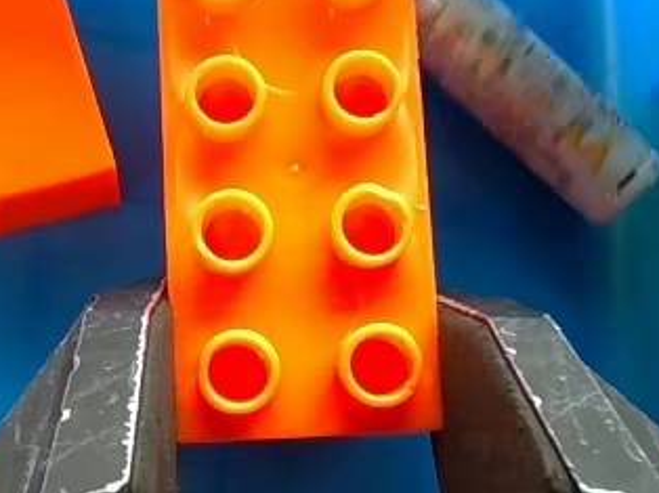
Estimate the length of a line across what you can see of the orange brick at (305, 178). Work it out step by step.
Real size ≈ 2.9 cm
Edge pixels: (166, 185), (423, 173)
Size in pixels = √((423 - 166)² + (185 - 173)²) = 257 px
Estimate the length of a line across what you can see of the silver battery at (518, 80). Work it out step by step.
Real size ≈ 1.4 cm
Edge pixels: (480, 120), (549, 49)
Size in pixels = √((549 - 480)² + (120 - 49)²) = 99 px
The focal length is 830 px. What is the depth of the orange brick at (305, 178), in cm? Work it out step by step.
Distance = focal length × real size / size in pixels = 830 × 2.9 / 257 = 9.4 cm
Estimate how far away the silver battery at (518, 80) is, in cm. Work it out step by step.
Distance = focal length × real size / size in pixels = 830 × 1.4 / 99 = 11.7 cm
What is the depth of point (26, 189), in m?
0.11
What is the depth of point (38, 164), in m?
0.11
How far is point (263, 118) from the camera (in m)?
0.09
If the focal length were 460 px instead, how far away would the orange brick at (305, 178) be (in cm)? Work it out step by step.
Distance = focal length × real size / size in pixels = 460 × 2.9 / 257 = 5.2 cm
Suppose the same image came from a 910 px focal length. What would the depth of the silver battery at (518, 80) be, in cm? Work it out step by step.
Distance = focal length × real size / size in pixels = 910 × 1.4 / 99 = 12.9 cm
